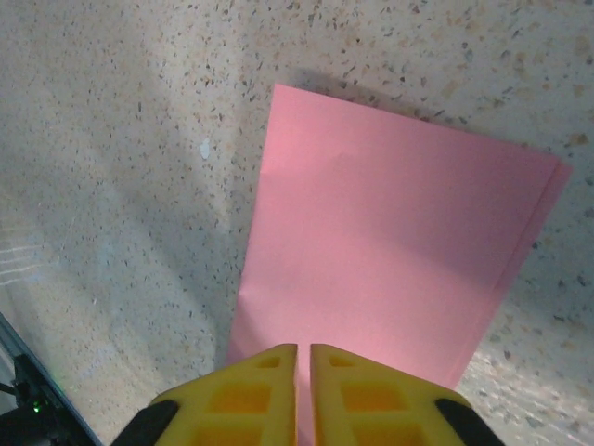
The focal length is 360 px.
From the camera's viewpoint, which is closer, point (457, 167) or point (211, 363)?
point (457, 167)

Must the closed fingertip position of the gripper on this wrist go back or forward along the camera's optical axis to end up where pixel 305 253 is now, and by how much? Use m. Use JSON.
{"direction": "forward", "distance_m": 0.054}

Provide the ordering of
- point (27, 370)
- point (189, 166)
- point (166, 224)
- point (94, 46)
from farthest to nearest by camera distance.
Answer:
point (27, 370), point (94, 46), point (166, 224), point (189, 166)

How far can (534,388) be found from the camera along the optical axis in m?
0.11

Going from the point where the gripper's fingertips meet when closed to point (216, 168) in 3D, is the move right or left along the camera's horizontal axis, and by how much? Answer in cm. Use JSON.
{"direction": "left", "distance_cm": 4.2}

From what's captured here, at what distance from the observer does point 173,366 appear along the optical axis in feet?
0.76

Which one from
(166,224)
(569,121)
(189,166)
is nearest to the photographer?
(569,121)

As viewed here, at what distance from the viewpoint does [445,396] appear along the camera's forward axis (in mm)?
64

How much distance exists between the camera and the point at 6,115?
1.176ft

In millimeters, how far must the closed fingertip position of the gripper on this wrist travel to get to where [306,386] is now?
65

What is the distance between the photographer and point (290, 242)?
0.502 feet

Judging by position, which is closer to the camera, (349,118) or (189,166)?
(349,118)

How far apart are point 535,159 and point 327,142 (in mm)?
65

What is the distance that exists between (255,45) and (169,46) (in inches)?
2.47

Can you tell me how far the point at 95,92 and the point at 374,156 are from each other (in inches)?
8.42

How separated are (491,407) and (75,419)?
1.332 feet

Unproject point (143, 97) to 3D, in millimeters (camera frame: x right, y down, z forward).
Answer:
(-90, -75, 210)

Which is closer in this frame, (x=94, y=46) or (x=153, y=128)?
(x=153, y=128)

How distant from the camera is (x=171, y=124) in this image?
0.646 feet

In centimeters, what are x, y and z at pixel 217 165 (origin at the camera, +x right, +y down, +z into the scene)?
(-4.0, -3.0, 17.9)

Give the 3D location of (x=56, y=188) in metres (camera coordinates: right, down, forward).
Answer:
(-0.207, -0.033, 0.308)

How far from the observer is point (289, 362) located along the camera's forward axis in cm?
7.8

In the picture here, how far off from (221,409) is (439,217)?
3.22 inches

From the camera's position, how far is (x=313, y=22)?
135 mm

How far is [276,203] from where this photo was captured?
15.6 centimetres

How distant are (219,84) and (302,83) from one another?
0.160ft

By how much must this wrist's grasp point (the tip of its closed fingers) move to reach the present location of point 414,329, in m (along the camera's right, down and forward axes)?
(0.038, 0.000, 0.029)
